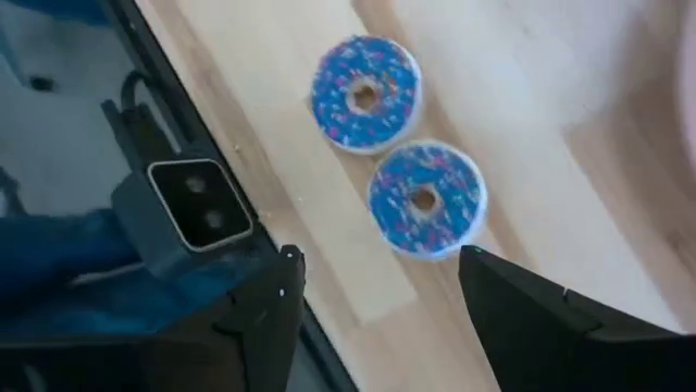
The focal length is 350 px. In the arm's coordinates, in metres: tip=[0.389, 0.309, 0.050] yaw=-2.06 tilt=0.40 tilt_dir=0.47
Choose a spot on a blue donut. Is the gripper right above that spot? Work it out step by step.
Blue donut: pixel (368, 60)
Spot straight below the gripper: (406, 231)
Offset right in the image: about -0.018 m
Offset up in the image: about 0.070 m
Image right, in the arm's axes = (cos(yaw), sin(yaw)) = (cos(-2.06), sin(-2.06)) = (-0.470, -0.883)
Image up, in the arm's axes = (-sin(yaw), cos(yaw)) = (0.883, -0.470)
Move = offset right * image right + offset up * image up = -0.018 * (-0.470, -0.883) + 0.070 * (0.883, -0.470) = (0.070, -0.017) m
Target = tip + move = (0.389, 0.309) + (0.070, -0.017) = (0.459, 0.292) m
Length of the move = sqrt(0.070^2 + (-0.017)^2) = 0.072 m
Lined up (within 0.02 m)? 0.072 >= 0.02, so no
